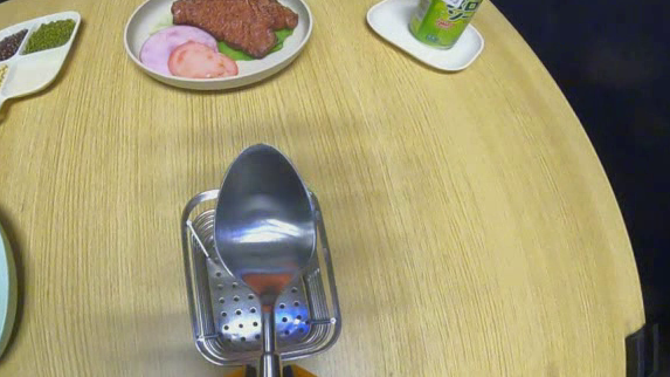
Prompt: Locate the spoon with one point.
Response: (264, 224)

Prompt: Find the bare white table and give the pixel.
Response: Not visible

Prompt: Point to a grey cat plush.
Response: Grey cat plush not visible

